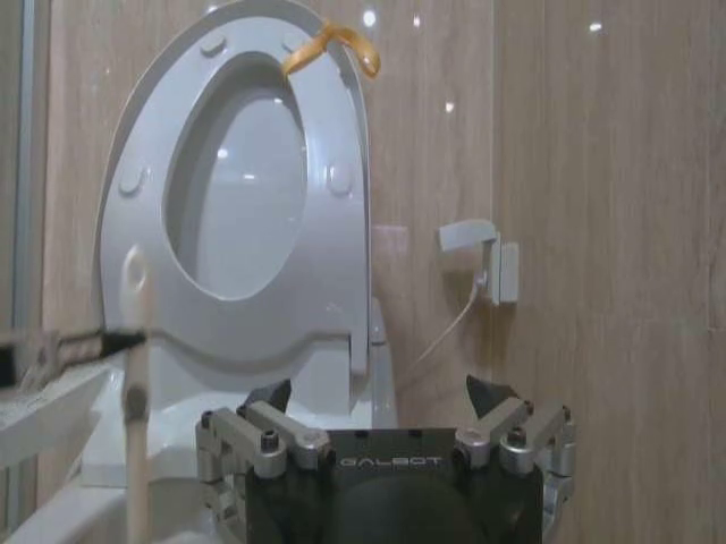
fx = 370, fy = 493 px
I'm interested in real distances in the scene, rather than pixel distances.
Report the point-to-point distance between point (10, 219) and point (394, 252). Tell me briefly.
approx 83 centimeters
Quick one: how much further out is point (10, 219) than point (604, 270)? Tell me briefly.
Around 34 centimeters deeper.
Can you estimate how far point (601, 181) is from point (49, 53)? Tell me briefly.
Somewhere around 115 centimeters.
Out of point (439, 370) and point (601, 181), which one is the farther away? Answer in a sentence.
My answer is point (439, 370).
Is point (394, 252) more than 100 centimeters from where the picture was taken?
no
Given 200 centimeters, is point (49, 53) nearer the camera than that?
yes
